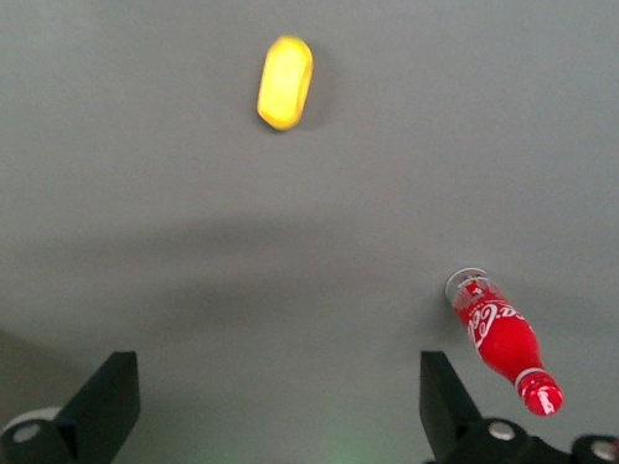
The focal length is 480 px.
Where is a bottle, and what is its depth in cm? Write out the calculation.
Pixel: (503, 338)
Opposite edges: (482, 357), (531, 327)
Size in pixels = √((531 - 482)² + (357 - 327)²) = 57 px
Physical size ≈ 4.7 cm
Depth = focal length · physical size / size in pixels = 480 · 4.7 / 57 = 39.6 cm
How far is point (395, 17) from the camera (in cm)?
45.5
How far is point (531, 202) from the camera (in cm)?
50.1
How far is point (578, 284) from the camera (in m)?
0.524
